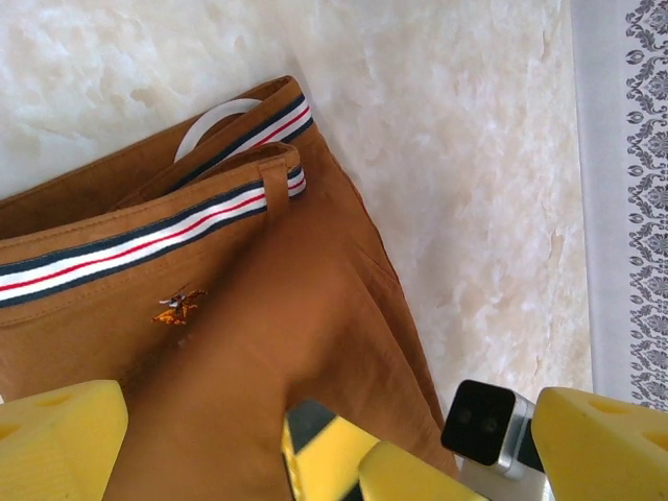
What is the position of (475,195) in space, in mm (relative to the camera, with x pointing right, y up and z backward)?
(140, 55, -387)

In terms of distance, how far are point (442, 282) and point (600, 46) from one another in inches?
11.32

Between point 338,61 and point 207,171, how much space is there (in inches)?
4.88

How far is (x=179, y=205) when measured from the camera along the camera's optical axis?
226 mm

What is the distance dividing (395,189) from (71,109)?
0.228 meters

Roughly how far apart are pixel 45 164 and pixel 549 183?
0.453m

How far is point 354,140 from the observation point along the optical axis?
308 mm

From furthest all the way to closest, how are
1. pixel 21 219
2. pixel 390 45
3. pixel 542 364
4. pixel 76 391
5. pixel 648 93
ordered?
pixel 542 364
pixel 648 93
pixel 390 45
pixel 21 219
pixel 76 391

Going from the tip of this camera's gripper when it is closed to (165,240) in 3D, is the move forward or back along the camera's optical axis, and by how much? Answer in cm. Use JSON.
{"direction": "forward", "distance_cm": 13.6}

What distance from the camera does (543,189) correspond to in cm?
43.8

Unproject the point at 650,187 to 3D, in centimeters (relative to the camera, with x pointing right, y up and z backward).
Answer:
(35.1, 7.2, -44.0)

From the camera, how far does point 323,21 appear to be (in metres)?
0.274

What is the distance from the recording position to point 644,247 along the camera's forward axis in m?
0.478

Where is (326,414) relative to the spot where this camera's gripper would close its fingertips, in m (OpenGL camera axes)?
(-0.001, -0.049, -0.118)

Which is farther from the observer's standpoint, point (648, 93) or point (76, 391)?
point (648, 93)

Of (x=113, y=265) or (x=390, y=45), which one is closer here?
(x=113, y=265)

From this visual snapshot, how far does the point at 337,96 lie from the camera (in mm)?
292

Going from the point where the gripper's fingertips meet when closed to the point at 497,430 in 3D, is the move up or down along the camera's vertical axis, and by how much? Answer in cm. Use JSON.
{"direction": "down", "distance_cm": 5.8}

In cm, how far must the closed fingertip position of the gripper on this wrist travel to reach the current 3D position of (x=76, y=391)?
5.4

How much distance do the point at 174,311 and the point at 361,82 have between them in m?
0.205

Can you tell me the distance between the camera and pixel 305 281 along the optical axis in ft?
0.932

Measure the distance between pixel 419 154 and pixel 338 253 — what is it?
114 mm

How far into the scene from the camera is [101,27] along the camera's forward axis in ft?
0.702

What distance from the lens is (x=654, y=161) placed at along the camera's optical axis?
0.424 metres

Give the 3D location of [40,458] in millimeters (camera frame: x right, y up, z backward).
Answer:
(-49, -35, -69)

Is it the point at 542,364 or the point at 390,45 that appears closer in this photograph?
the point at 390,45

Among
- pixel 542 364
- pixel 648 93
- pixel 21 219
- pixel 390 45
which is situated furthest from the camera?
pixel 542 364
